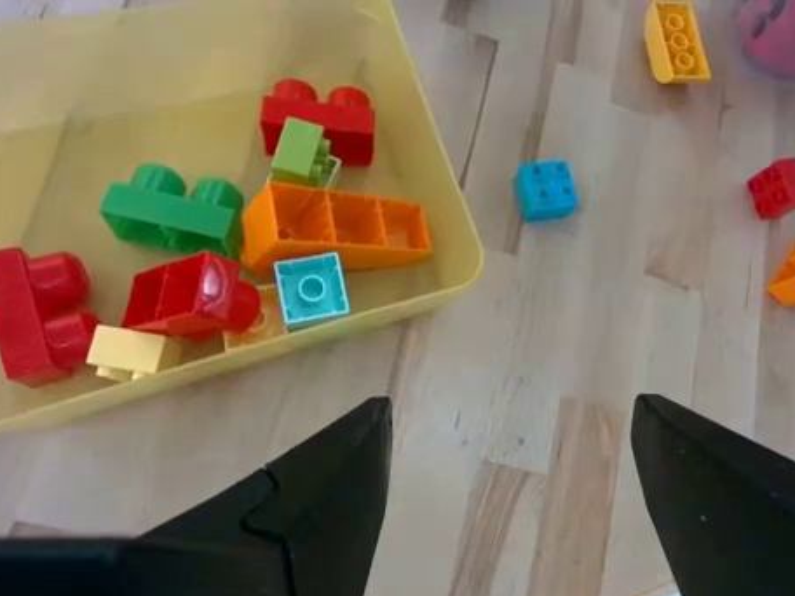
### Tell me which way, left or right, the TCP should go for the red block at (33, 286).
left

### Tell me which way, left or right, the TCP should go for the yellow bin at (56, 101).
left

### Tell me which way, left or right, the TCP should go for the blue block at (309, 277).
left

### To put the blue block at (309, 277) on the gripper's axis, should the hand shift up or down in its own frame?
down

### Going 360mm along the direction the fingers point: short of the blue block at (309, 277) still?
no

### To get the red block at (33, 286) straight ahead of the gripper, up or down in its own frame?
down

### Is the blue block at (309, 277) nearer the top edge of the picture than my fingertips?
yes

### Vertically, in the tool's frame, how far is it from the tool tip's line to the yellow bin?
63mm up

